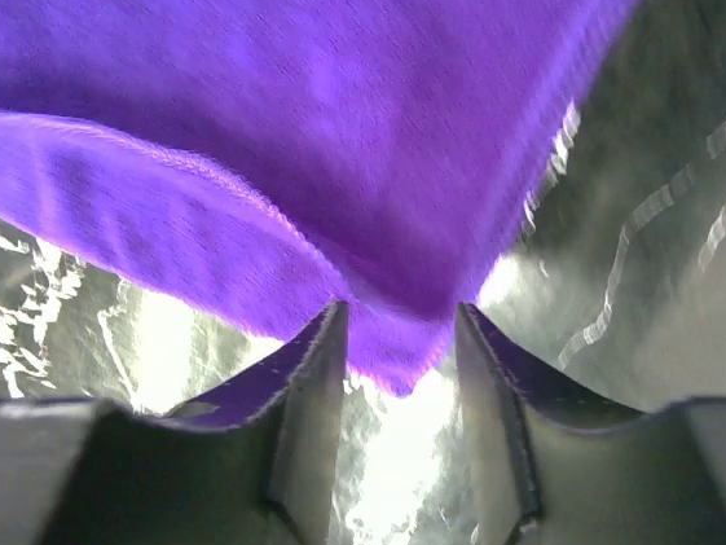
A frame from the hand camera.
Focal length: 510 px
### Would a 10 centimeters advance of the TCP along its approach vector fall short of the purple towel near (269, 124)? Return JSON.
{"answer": false}

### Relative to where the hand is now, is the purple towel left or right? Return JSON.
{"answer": "left"}

